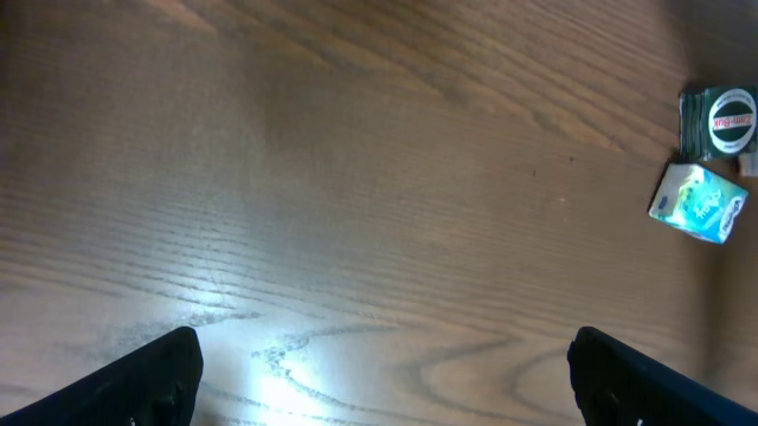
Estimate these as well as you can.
Prompt: How far should the jaws open to grab the green tissue pack seen at (699, 200)?
Options: 2.5 cm | 4.4 cm | 7.9 cm
Response: 7.9 cm

Prompt: Say the depth of the dark green packet seen at (717, 110).
Options: 33.9 cm | 49.7 cm
Response: 33.9 cm

Prompt: How far from the dark green packet seen at (717, 110) is the green tissue pack seen at (699, 200)?
Options: 2.2 cm | 15.4 cm | 4.2 cm | 8.1 cm
Response: 8.1 cm

